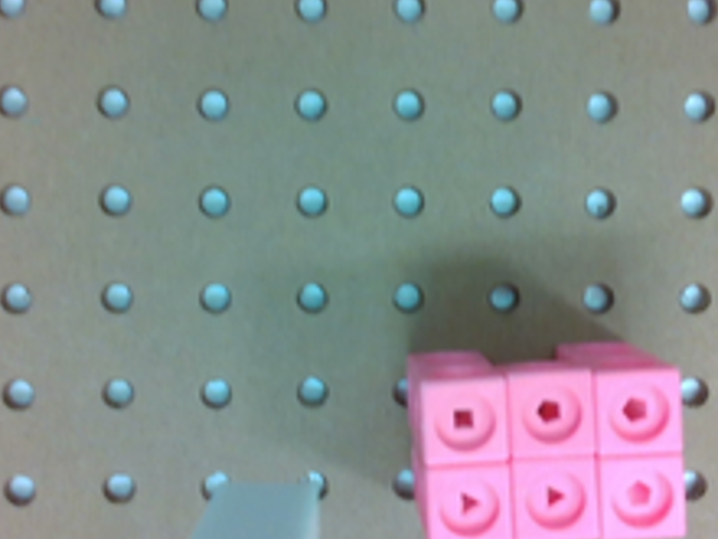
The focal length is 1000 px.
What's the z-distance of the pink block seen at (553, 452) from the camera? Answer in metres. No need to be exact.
0.23m

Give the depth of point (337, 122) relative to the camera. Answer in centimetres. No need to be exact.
26cm

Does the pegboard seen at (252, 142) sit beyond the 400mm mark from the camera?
no

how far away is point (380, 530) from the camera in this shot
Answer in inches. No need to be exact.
11in

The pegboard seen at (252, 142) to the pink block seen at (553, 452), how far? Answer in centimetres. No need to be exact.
11cm

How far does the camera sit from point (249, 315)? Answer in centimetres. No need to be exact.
26cm

